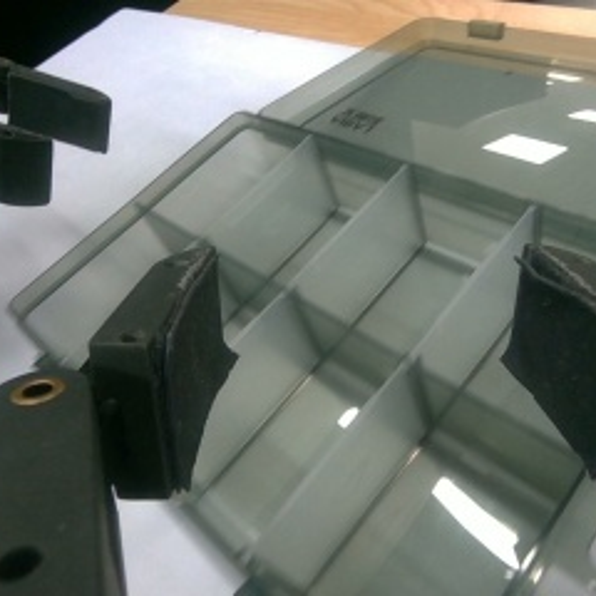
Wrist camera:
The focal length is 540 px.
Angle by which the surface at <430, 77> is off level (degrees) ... 0
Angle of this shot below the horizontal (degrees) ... 47
